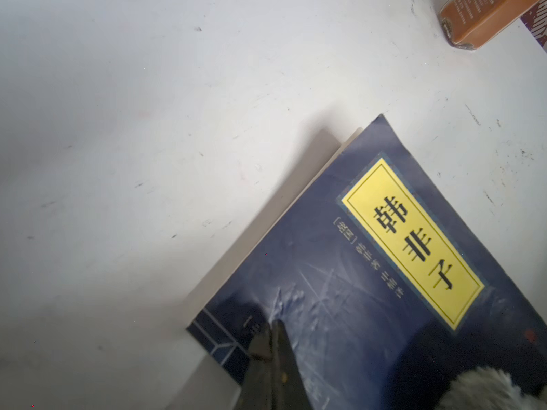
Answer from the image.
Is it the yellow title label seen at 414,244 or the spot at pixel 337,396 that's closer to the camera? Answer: The spot at pixel 337,396.
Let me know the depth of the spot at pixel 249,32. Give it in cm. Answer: 14.2 centimetres.
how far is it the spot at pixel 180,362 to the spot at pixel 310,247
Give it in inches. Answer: 2.8 inches.
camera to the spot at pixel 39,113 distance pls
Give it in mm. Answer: 94 millimetres.
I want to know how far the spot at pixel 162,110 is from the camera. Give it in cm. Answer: 11.2 centimetres.
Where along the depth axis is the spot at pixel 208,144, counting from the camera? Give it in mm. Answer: 116 millimetres.
